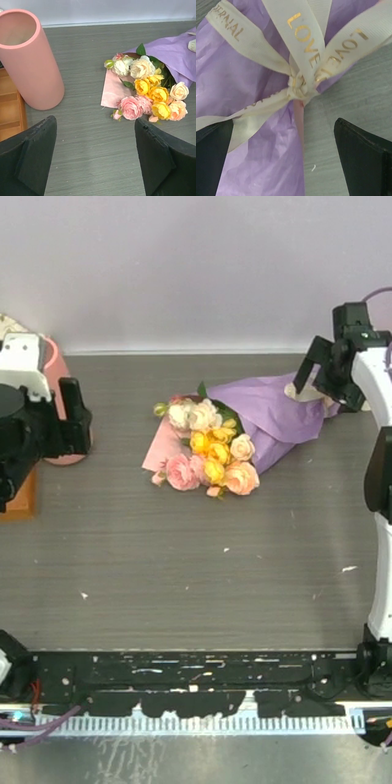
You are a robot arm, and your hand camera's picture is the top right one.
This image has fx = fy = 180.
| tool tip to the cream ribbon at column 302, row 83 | 41 millimeters |
